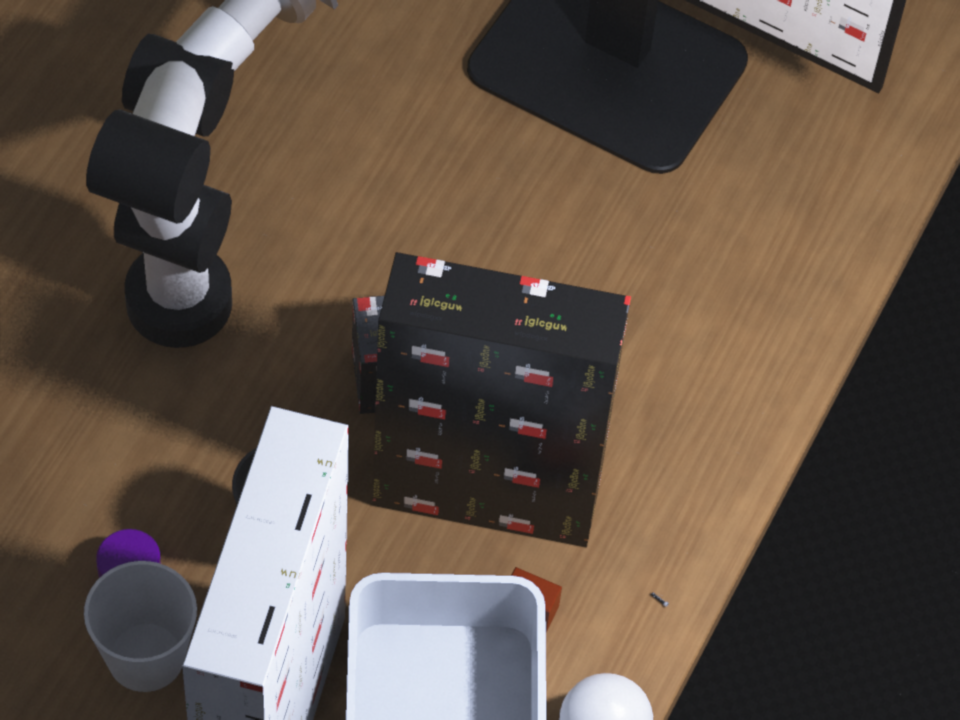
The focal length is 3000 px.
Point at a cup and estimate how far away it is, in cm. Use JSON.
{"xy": [141, 623], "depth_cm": 242.6}
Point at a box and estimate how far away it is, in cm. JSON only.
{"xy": [276, 581], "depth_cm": 210.3}
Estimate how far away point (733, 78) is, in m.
2.727
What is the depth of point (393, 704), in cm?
240.1
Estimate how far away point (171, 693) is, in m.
2.401
